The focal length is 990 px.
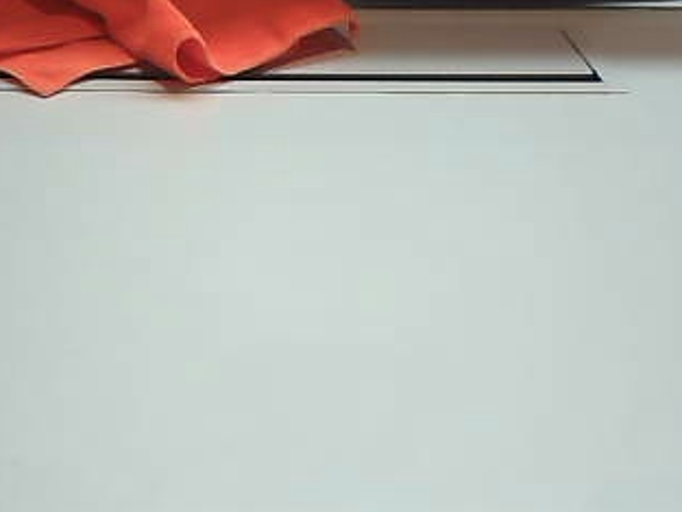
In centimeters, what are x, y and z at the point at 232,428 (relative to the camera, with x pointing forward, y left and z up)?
(33.2, 3.7, -5.8)

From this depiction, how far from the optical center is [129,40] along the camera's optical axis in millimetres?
597

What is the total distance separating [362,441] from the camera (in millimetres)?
331

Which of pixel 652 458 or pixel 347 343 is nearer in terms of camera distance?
pixel 652 458

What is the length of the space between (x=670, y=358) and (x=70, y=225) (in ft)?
0.84

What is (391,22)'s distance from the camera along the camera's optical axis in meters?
0.69

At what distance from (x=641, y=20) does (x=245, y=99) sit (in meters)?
0.31

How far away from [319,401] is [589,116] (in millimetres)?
295

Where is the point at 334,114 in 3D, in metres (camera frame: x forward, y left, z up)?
(0.557, 0.004, 0.080)

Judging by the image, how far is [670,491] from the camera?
0.32 metres

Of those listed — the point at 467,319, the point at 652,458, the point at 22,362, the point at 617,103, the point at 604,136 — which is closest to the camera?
the point at 652,458

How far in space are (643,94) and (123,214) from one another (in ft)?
1.05

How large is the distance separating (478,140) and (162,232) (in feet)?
0.61

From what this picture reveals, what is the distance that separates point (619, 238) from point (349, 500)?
0.21 metres

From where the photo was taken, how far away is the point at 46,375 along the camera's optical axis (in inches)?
13.82

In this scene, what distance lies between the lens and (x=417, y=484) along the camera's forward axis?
0.32 meters

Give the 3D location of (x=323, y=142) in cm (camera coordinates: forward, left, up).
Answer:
(52.6, 0.9, 6.0)

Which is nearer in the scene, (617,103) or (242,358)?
(242,358)

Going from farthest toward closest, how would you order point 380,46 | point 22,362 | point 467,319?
point 380,46 > point 467,319 > point 22,362

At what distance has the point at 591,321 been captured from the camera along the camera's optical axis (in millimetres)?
396

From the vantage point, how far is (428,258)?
1.412ft

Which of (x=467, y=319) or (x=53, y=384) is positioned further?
(x=467, y=319)

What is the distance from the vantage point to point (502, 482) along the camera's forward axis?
0.32 m
